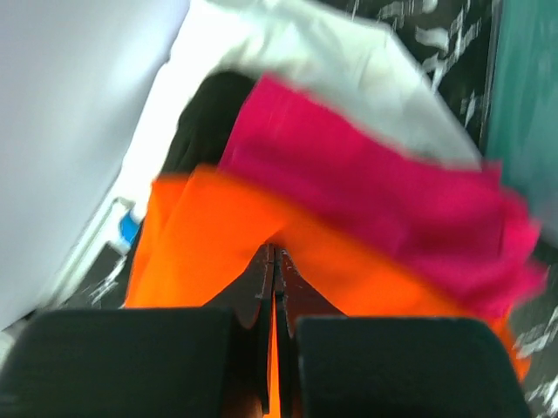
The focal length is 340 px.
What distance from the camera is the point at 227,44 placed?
225mm

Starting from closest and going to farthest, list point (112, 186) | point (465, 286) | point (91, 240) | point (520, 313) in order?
1. point (465, 286)
2. point (520, 313)
3. point (112, 186)
4. point (91, 240)

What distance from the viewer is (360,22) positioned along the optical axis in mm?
231

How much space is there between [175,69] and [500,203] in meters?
0.238

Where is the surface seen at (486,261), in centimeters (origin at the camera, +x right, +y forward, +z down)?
(10.9, 17.8, 2.6)

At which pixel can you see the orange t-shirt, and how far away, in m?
(201, 236), 0.146 m

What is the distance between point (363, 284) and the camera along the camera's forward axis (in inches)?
6.13

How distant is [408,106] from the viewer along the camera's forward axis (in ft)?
0.761

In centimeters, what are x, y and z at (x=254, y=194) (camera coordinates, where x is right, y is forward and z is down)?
(-1.2, 15.3, -0.8)

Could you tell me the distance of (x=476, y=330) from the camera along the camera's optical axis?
3.3 centimetres

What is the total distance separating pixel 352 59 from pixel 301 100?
0.074 metres

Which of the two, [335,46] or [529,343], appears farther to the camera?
[335,46]

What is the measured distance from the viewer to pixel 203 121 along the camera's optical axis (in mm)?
198

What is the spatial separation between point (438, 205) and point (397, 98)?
0.088 metres

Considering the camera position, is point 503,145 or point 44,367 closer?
point 44,367

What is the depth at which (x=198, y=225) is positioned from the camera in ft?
0.481

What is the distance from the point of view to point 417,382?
0.102 feet
